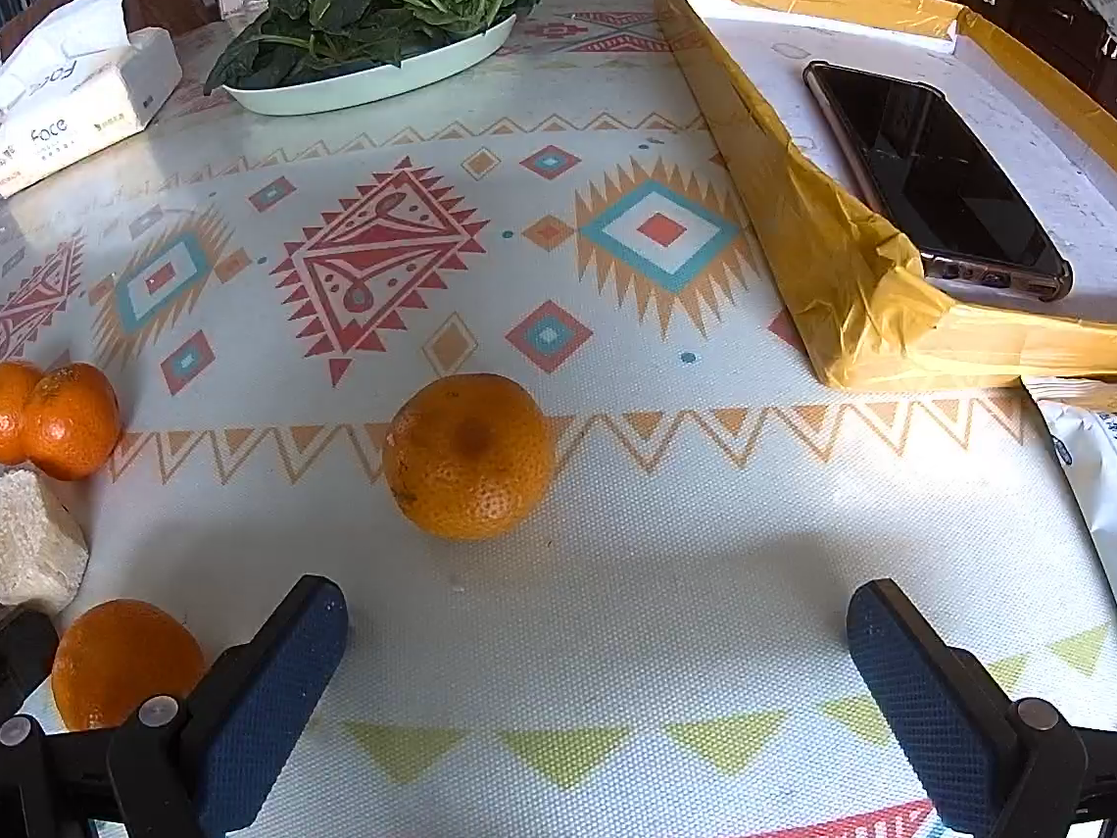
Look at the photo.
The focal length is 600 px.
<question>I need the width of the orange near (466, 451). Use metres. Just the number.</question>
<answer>0.031</answer>
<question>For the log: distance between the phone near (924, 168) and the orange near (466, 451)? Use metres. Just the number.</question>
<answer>0.199</answer>
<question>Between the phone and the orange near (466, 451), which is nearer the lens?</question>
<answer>orange</answer>
